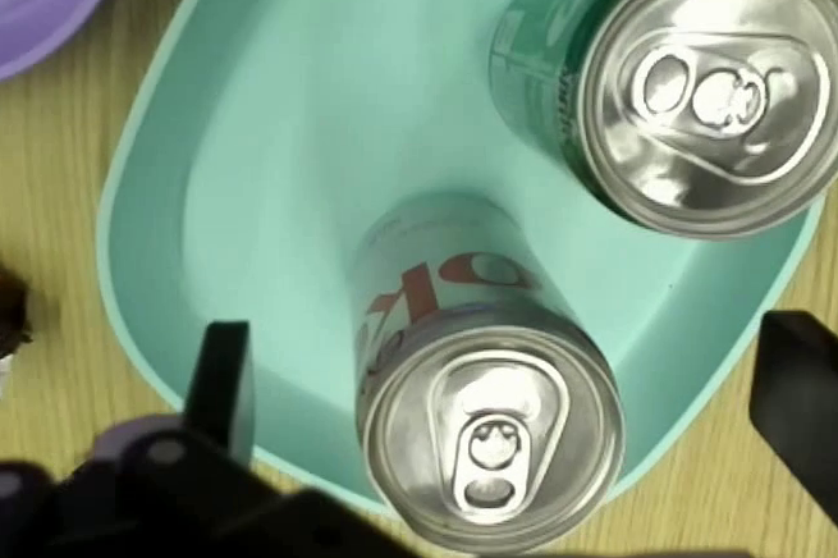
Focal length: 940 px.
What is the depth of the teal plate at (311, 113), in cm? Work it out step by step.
True span ~ 18.5 cm
Edges: (173, 21), (742, 351)
Span in the image = sqrt((742 - 173)**2 + (351 - 21)**2) = 658 px
Distance from the camera = focal length * true span / span in the image = 940 * 18.5 / 658 = 26.4 cm
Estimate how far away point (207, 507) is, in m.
0.104
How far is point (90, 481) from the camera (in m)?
0.118
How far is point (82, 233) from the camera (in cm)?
29.3
